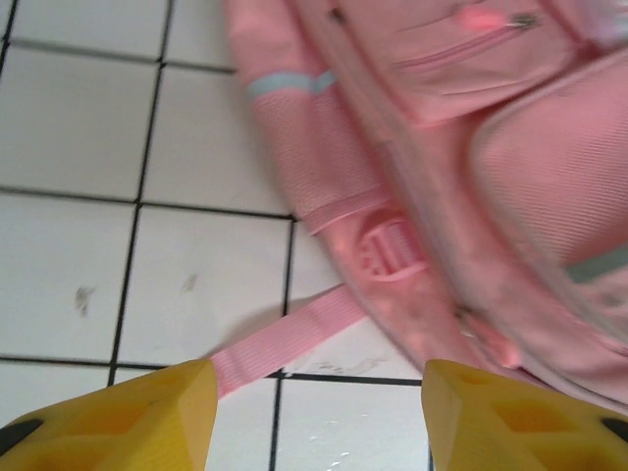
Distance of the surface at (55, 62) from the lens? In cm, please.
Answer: Around 25.6 centimetres.
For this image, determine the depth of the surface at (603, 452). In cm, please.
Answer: Around 5.8 centimetres.
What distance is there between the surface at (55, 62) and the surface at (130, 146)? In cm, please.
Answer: Around 7.8 centimetres.
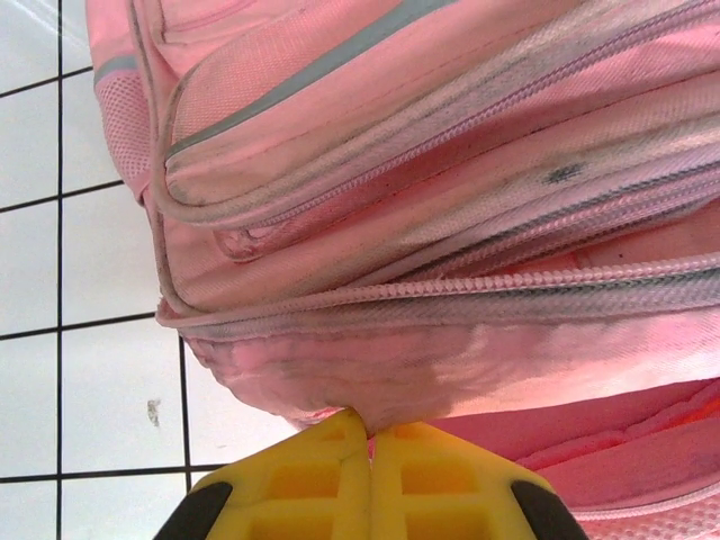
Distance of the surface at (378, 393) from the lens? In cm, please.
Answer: Around 8.7 centimetres.
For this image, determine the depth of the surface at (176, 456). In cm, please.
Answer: Around 28.0 centimetres.
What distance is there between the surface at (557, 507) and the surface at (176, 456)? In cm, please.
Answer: Around 27.6 centimetres.
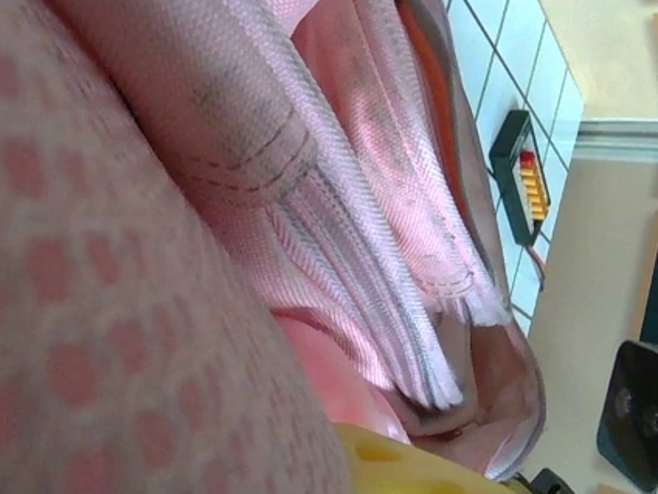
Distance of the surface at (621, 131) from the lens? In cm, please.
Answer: Around 85.0 centimetres.
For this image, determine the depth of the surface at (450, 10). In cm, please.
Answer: Around 50.2 centimetres.
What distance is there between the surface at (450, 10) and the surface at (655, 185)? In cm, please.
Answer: Around 47.9 centimetres.
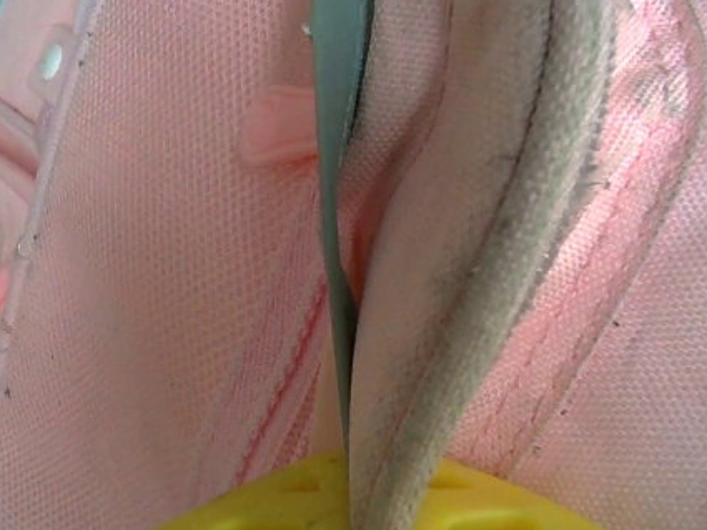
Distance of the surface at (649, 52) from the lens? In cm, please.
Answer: Around 8.2 centimetres.
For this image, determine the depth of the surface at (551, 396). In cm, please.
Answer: Around 8.3 centimetres.
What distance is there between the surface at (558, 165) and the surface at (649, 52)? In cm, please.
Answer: Around 2.9 centimetres.
